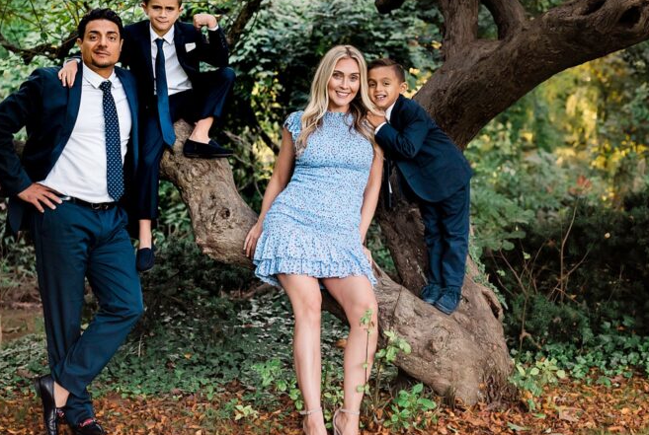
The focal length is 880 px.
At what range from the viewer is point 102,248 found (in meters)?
4.65

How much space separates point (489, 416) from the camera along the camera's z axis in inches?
200

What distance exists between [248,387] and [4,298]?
4.69 metres

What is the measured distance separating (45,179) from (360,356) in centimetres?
186

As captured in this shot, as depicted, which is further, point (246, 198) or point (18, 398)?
point (246, 198)

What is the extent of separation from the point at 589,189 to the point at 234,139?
4.70m

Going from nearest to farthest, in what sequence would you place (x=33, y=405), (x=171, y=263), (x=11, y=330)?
(x=33, y=405) < (x=171, y=263) < (x=11, y=330)

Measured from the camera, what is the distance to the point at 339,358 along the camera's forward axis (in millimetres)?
6260

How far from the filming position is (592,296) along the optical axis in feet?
23.2

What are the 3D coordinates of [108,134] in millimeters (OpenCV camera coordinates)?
(-1128, -432, 4530)

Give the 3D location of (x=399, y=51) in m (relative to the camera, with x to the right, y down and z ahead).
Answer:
(0.75, -1.65, 8.74)

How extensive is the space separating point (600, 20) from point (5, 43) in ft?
14.0

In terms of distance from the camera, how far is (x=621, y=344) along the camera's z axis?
6633 mm

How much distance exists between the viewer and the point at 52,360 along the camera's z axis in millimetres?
4646

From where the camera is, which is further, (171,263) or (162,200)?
(162,200)

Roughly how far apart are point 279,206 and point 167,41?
1.12m

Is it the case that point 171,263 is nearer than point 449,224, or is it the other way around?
point 449,224

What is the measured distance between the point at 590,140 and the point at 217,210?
10.1 meters

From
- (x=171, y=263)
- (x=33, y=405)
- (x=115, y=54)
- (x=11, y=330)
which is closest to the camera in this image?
(x=115, y=54)

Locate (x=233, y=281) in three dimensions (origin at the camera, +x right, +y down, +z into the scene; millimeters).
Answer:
(-724, 510, 6989)

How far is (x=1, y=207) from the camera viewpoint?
31.6 feet

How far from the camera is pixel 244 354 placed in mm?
6357

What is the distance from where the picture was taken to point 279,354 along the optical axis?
6.34 m
